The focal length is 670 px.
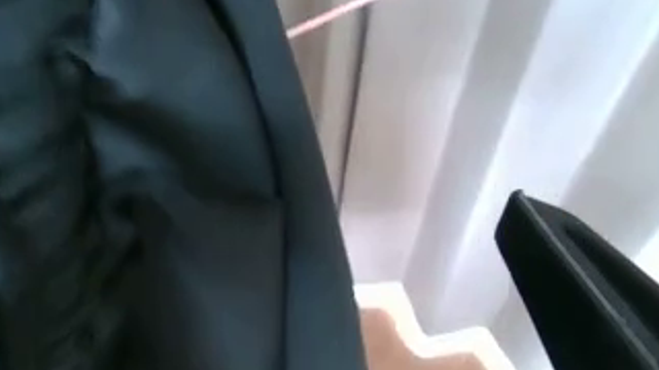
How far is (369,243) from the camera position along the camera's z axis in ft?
4.033

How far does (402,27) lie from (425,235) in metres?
0.410

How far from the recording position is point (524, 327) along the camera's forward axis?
1.218 meters

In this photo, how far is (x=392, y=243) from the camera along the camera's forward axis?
122.3 cm

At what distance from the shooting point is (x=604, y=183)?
3.050ft

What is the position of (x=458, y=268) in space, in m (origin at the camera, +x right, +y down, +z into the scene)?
(0.211, 0.143, 1.158)

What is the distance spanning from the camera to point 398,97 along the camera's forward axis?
0.952 metres

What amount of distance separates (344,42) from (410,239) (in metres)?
0.435

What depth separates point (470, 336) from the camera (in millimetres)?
1343

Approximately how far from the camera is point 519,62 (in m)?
0.825

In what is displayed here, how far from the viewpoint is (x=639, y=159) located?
869 mm

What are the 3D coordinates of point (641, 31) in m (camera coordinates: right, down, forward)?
(0.318, -0.156, 0.773)

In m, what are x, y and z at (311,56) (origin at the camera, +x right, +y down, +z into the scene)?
(-0.027, -0.175, 0.949)

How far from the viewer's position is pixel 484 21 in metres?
0.835
